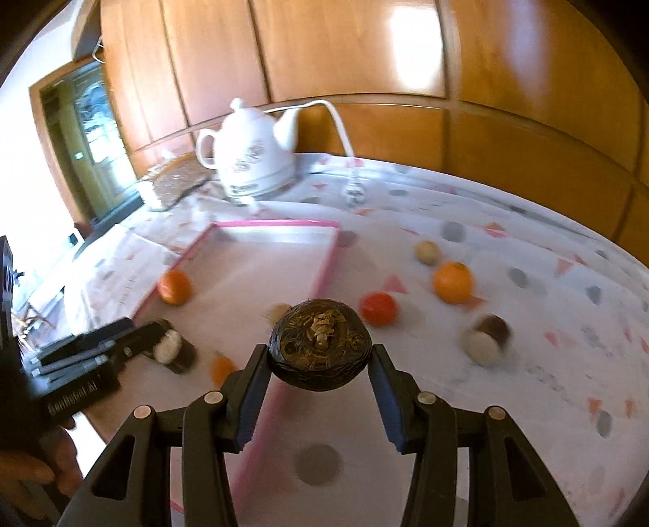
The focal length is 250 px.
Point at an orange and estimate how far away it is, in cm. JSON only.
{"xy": [451, 280], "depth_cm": 20.1}
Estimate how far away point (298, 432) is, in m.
0.150
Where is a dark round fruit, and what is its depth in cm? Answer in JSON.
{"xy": [321, 344], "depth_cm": 10.3}
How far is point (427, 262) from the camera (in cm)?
24.6
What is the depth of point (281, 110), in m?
0.444
